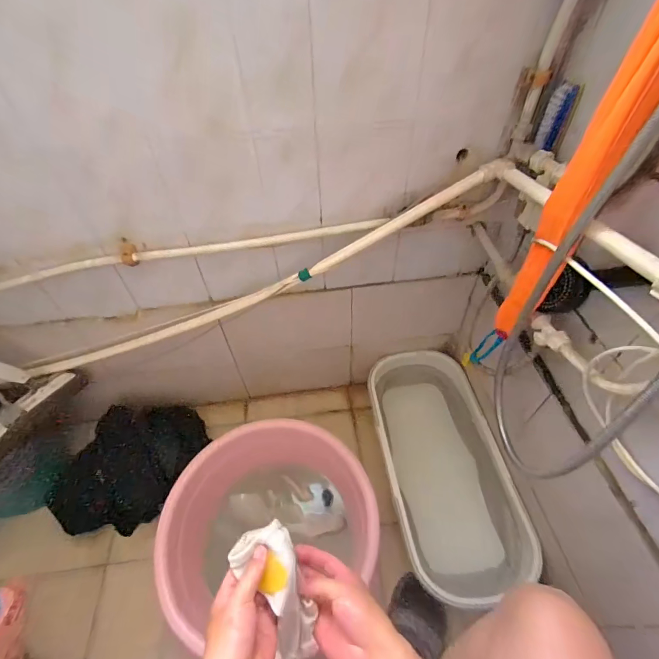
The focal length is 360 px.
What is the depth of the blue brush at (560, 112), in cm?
50.9
